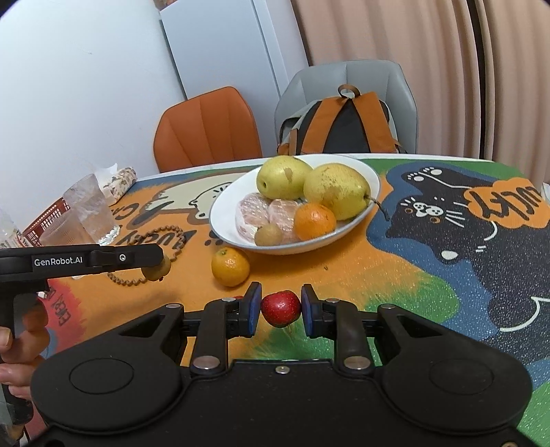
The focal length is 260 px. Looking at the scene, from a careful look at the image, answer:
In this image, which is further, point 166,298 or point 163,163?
point 163,163

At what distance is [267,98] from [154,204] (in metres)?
0.762

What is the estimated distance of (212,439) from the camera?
33 millimetres

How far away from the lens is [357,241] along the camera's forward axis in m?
0.267

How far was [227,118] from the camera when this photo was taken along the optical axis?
40.07 inches

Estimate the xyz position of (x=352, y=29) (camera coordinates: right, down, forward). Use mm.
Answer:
(380, -1073, 1053)

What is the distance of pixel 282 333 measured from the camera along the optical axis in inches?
7.87

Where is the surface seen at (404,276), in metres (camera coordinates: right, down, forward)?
(0.112, 0.046, 0.213)

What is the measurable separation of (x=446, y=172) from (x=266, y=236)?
0.969 ft

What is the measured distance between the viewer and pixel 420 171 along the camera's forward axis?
1.142 ft

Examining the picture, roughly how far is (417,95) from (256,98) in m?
0.888

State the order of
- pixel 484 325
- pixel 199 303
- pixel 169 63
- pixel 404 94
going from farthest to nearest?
pixel 169 63
pixel 404 94
pixel 199 303
pixel 484 325

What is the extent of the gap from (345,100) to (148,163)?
2.803 ft

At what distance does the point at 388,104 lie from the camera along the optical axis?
2.119 ft

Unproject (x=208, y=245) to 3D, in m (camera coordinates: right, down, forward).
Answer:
(-0.097, 0.025, 0.326)

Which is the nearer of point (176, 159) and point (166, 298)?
point (166, 298)

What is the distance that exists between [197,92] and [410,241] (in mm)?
1206

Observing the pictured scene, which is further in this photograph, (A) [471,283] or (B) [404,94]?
(B) [404,94]

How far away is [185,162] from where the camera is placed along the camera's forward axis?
3.568 ft

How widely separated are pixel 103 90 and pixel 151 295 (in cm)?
96.2

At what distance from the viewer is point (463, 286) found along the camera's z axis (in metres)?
0.183

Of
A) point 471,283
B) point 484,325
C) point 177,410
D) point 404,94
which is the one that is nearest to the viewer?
point 177,410

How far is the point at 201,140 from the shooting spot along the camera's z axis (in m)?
1.077
